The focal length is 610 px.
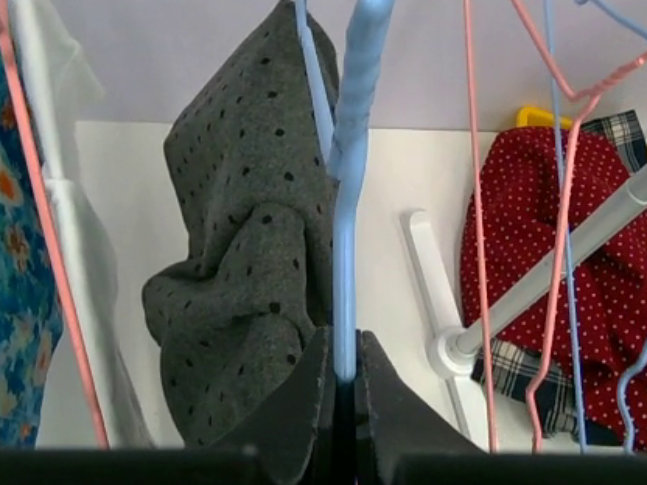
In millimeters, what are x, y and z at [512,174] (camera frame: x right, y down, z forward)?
(237, -85, 750)

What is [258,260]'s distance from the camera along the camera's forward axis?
0.25 metres

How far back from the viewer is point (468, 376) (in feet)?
2.17

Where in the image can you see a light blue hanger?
(353, 145)

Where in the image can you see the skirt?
(248, 269)

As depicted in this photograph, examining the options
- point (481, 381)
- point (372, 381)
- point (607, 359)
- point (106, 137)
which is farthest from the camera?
point (106, 137)

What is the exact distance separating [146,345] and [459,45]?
1.594 ft

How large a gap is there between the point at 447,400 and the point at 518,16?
439 mm

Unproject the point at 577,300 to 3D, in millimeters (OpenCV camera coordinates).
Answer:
(264, 61, 613)

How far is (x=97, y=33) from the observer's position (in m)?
0.63

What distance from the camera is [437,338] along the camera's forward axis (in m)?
0.68

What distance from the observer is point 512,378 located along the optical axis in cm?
63.2

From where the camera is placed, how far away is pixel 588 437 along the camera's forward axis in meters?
0.61

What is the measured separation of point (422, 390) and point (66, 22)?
530 millimetres

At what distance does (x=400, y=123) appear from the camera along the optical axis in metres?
0.83

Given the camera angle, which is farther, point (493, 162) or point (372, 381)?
point (493, 162)

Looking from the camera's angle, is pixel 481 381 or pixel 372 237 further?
pixel 372 237

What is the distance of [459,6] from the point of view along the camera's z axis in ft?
2.15

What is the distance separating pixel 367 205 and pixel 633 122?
0.40 m
